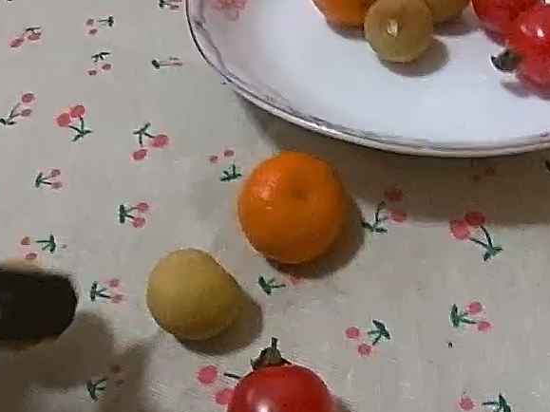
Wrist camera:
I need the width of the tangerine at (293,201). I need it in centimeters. 3.3cm
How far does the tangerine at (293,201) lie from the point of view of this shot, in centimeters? 20.8cm
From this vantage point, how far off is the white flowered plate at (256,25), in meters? 0.264m
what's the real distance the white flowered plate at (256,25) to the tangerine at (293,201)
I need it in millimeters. 99mm
